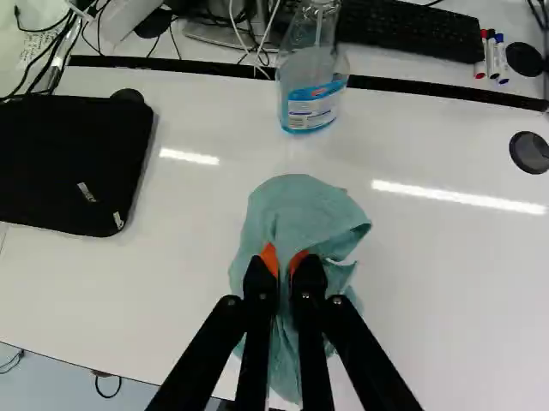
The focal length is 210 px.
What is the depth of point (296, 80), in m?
0.282
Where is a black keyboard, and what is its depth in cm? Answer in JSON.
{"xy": [395, 25], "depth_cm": 40.1}
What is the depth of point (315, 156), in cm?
38.9
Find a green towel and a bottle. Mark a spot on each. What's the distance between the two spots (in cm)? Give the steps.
Green towel: at (298, 213), depth ~ 14.3 cm
Bottle: at (313, 68), depth ~ 26.8 cm
Gap in the image plane ~ 19.4 cm
Depth gap = 26.8 - 14.3 = 12.5 cm
Distance = sqrt(gap in the image plane**2 + depth gap**2) = sqrt(19.4**2 + 12.5**2) = 23.1 cm
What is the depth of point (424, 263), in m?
0.353
